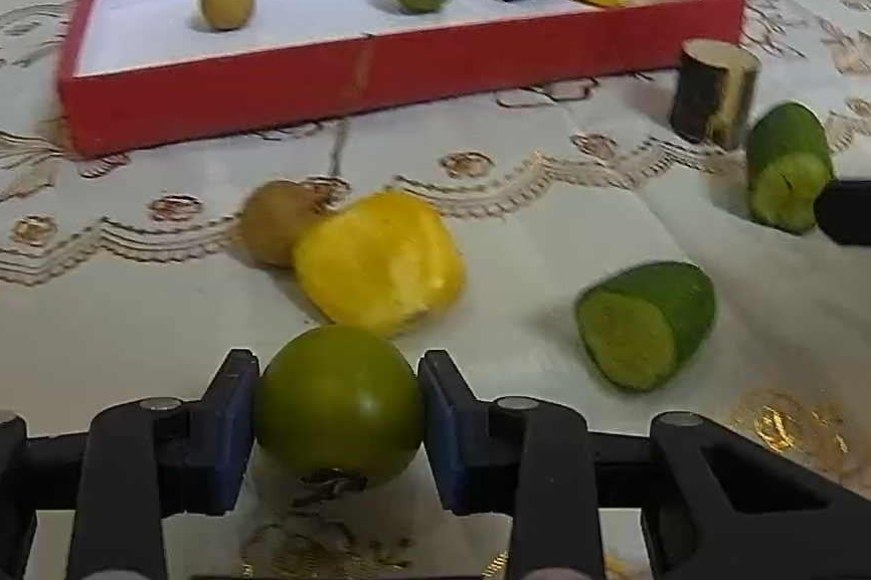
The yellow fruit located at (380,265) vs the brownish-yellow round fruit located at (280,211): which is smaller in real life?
the brownish-yellow round fruit

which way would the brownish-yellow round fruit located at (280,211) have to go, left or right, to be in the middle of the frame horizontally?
right

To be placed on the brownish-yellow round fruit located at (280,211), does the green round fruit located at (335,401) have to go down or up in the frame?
up

